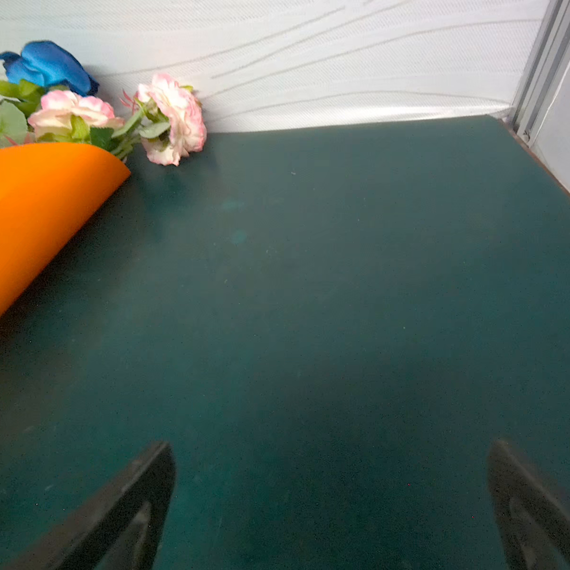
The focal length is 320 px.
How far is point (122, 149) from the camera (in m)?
0.311
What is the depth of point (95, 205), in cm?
27.9
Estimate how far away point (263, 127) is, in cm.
40.7
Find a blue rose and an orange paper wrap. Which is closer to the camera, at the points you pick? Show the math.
Blue rose: at (43, 64), depth ≈ 29.7 cm
Orange paper wrap: at (5, 204), depth ≈ 20.8 cm
Compare the depths: 20.8 < 29.7
Answer: orange paper wrap
